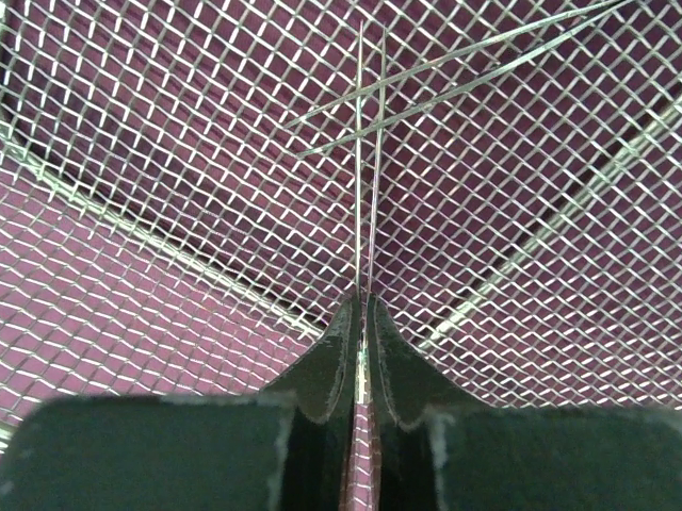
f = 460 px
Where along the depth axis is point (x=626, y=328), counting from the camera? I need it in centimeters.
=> Around 15.1cm.
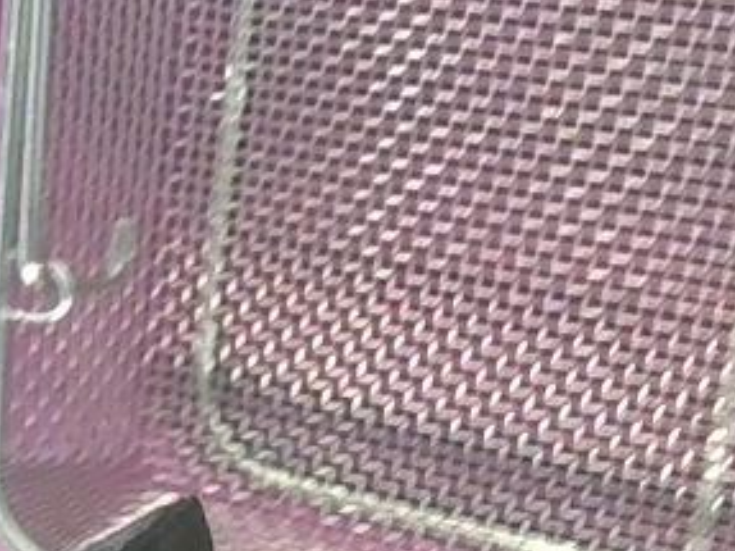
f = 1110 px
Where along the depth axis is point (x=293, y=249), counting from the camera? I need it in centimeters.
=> Around 33.0cm.
